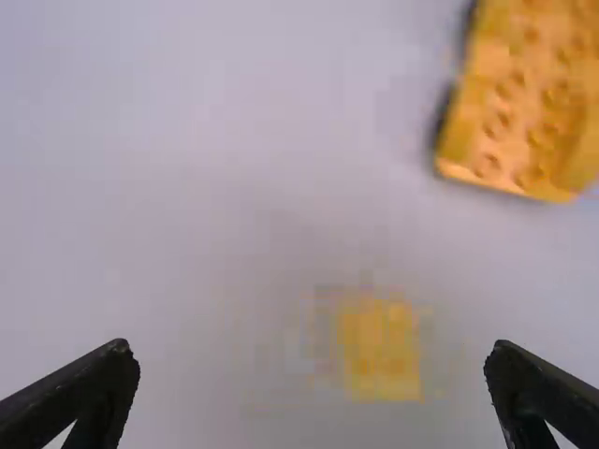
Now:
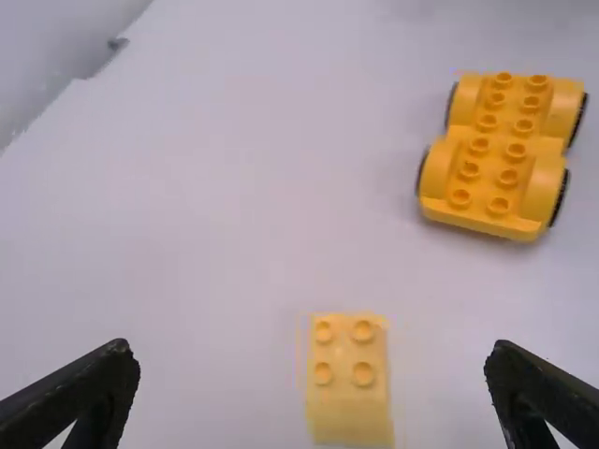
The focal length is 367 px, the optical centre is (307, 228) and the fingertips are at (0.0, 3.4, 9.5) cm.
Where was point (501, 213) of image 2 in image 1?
[533, 182]
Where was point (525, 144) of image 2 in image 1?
[571, 79]
